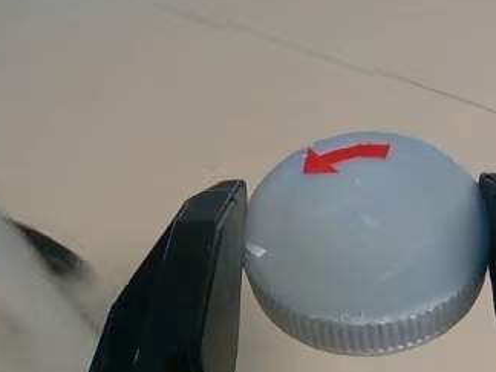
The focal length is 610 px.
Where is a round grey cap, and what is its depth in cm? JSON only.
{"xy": [366, 254], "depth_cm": 11.1}
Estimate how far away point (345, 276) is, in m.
0.11
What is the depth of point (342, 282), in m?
0.11
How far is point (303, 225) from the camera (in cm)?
11.8
